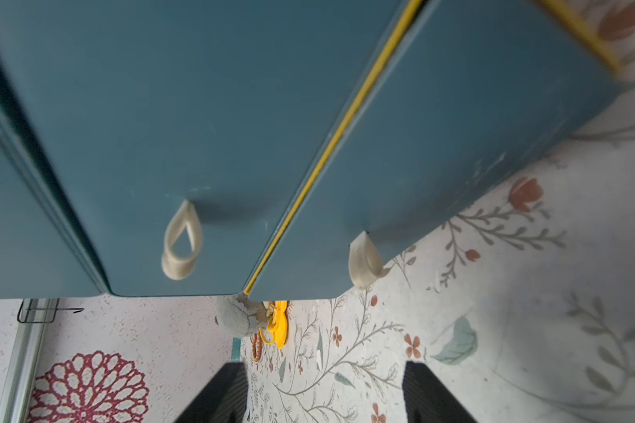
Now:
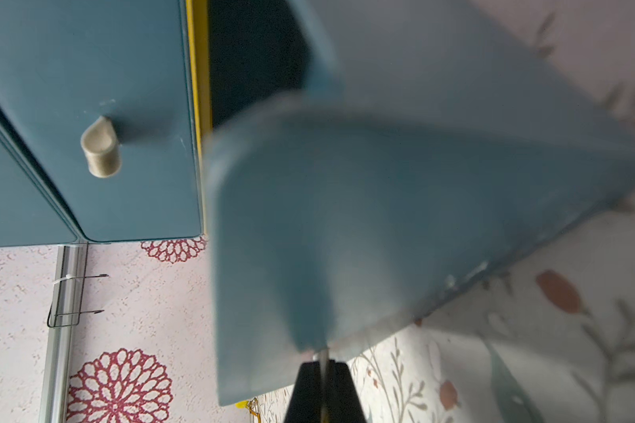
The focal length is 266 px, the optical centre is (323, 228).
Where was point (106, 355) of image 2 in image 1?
[79, 357]
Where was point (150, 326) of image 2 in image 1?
[132, 329]
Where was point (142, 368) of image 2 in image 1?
[118, 375]
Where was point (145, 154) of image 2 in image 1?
[218, 232]
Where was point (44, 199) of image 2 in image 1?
[79, 264]
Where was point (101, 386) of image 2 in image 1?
[70, 391]
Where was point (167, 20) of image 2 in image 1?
[317, 123]
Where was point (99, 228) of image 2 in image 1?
[129, 286]
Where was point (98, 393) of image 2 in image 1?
[65, 398]
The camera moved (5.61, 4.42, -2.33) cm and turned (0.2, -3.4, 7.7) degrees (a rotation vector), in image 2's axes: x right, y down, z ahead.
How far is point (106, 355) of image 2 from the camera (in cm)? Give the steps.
In image 1: (79, 357)
Lens distortion: small, but non-square pixels can throw off triangulation
Estimated depth ≈ 57.8 cm
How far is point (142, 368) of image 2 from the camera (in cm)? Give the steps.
In image 1: (118, 375)
Lens distortion: small, but non-square pixels can throw off triangulation
Estimated depth ≈ 59.7 cm
